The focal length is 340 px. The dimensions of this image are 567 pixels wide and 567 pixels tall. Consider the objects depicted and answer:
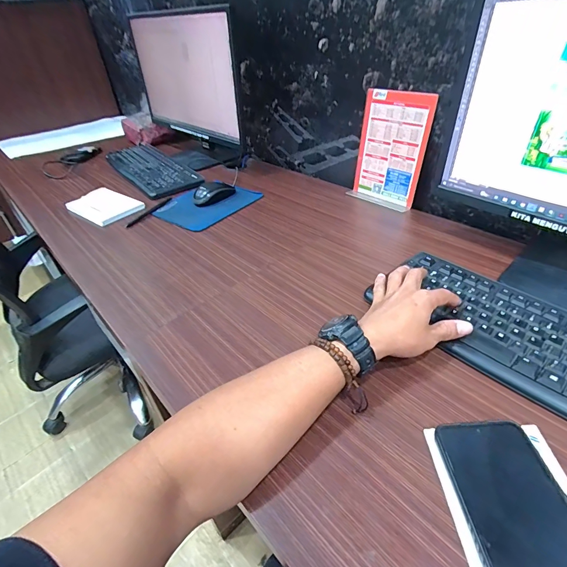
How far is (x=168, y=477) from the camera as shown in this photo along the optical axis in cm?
26.1

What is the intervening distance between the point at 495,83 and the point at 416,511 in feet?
1.720

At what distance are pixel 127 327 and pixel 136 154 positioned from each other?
2.521 feet

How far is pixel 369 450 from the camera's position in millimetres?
328

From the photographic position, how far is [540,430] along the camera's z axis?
32.6 centimetres

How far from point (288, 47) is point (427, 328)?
2.506ft

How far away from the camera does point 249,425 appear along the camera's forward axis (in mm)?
287

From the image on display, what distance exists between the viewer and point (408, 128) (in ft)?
2.179

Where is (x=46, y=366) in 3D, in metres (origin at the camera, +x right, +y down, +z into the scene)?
(-0.635, 0.223, 0.909)

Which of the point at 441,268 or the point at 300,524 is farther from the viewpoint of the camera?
the point at 441,268

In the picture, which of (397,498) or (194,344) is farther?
(194,344)

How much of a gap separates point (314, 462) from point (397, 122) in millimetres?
635

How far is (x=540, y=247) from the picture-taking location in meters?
0.550

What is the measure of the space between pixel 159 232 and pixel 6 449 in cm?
108.1

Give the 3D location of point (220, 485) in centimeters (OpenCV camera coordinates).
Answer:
(-5.1, 16.1, 27.1)

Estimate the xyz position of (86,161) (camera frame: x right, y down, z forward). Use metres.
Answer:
(-0.673, -0.417, 1.161)

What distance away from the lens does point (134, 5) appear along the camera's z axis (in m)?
1.266

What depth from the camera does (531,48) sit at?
0.416 metres

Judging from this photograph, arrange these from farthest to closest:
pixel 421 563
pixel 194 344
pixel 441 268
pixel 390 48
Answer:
pixel 390 48
pixel 441 268
pixel 194 344
pixel 421 563

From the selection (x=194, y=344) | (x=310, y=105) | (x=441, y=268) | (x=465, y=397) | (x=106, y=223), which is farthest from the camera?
(x=310, y=105)

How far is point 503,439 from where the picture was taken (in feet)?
1.012

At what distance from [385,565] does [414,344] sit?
19.1 cm
